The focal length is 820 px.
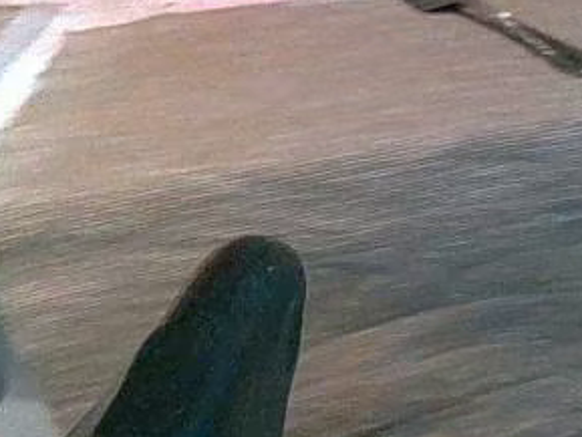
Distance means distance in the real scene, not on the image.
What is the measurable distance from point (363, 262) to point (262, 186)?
1.84 inches

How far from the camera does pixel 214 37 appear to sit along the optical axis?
0.438 meters

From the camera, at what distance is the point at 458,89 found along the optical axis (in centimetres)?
31.6

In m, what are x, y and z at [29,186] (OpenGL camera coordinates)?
(-0.087, 0.011, -0.292)

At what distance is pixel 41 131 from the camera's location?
1.116 ft

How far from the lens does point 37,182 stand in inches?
11.58

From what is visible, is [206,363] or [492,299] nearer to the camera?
[206,363]

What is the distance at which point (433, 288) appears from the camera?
0.302 meters

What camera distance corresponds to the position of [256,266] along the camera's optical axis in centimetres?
9.4

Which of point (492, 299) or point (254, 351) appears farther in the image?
point (492, 299)

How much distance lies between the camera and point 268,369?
0.086m

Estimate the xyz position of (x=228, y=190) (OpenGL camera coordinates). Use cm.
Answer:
(-2.0, 1.0, -28.1)

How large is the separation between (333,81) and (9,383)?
17.3cm

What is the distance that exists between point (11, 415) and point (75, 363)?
0.190ft

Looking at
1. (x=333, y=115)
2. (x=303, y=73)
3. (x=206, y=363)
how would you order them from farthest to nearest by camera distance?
(x=303, y=73) → (x=333, y=115) → (x=206, y=363)

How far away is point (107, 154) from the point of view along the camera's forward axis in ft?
1.007

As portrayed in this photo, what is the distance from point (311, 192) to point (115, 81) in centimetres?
14.9

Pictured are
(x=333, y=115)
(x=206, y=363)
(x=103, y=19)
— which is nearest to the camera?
(x=206, y=363)

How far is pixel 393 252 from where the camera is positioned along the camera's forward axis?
0.293m

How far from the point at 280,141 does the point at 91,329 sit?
0.094 meters

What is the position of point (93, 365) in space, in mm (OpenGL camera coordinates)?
(-70, -53, -309)

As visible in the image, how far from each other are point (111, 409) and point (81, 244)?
224mm

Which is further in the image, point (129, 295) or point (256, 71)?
point (256, 71)
